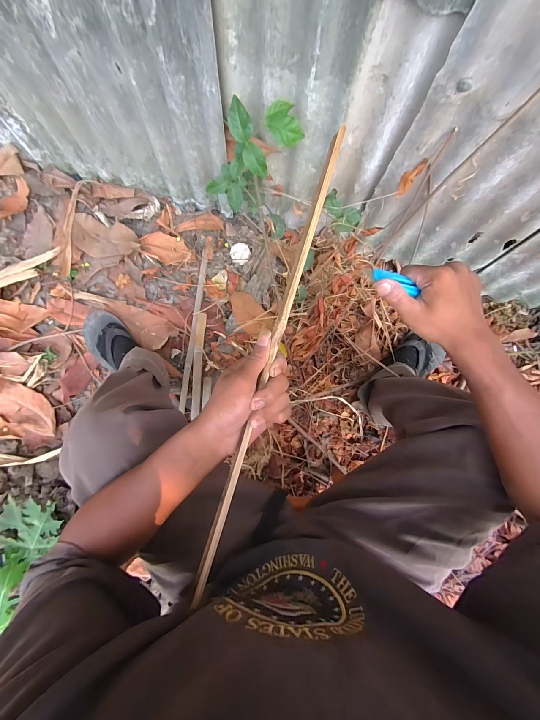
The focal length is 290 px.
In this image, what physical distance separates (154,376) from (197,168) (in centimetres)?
51.0

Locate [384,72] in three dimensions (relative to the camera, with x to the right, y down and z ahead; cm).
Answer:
(18.8, -47.1, 47.4)

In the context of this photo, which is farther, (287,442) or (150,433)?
(287,442)

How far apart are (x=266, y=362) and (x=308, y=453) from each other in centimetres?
51.7

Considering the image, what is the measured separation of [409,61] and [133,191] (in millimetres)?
733

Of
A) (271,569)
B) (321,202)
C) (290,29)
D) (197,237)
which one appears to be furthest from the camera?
(197,237)

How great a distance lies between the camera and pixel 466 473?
364 mm

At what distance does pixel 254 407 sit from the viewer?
0.939ft

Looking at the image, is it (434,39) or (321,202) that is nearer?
(321,202)

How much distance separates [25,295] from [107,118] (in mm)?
522

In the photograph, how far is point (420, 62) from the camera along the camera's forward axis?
17.39 inches

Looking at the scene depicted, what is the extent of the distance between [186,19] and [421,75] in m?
0.37

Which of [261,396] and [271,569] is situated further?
[271,569]

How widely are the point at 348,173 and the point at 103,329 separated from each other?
2.392 ft

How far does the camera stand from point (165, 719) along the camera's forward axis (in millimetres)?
178

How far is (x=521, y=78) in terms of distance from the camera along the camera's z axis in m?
0.41

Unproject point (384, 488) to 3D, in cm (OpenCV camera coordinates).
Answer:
(17.5, 19.5, 44.0)

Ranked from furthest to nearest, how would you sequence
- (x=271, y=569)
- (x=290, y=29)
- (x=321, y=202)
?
(x=290, y=29) → (x=271, y=569) → (x=321, y=202)

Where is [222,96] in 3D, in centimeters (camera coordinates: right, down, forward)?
(-9.0, -49.6, 54.5)

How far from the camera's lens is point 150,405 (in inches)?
17.62

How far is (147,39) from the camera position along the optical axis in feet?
1.57

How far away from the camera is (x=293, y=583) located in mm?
367

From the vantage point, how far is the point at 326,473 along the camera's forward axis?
754 mm
